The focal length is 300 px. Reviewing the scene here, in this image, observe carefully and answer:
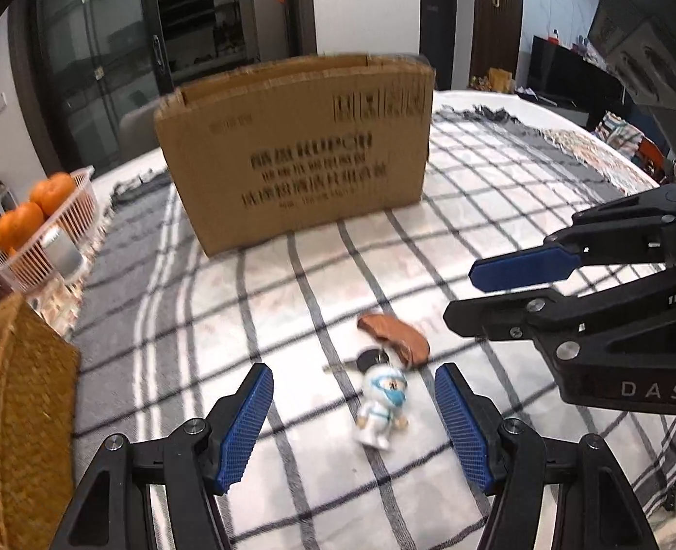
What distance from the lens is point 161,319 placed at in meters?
0.232

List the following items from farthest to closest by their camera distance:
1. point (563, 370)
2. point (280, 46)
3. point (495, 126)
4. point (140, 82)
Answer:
point (140, 82), point (280, 46), point (495, 126), point (563, 370)

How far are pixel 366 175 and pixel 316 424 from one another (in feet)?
0.690

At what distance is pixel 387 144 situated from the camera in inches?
9.60

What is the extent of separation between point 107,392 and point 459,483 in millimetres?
275

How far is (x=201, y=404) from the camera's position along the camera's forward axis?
0.180 metres

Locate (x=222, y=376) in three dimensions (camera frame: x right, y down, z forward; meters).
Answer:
(-0.084, 0.071, 0.194)

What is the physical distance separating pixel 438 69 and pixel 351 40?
6.493 feet

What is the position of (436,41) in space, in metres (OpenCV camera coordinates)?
(0.982, -2.474, 2.287)

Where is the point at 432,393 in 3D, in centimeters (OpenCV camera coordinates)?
(6.1, 7.6, 17.6)

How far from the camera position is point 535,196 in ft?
1.065

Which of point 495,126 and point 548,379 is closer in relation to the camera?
point 548,379

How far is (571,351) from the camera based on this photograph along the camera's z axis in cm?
5.8

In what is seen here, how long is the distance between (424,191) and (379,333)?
0.205 m

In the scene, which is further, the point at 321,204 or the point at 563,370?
the point at 321,204

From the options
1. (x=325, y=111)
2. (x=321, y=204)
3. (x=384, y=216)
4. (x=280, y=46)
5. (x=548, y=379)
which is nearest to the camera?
(x=548, y=379)

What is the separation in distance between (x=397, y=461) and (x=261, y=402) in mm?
99

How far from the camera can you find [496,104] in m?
0.652

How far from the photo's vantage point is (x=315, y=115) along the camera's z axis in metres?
0.207

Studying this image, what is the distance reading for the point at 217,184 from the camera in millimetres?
223

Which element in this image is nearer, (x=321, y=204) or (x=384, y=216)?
(x=321, y=204)

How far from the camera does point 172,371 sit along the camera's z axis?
19.8 centimetres

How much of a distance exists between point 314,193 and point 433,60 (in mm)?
3349
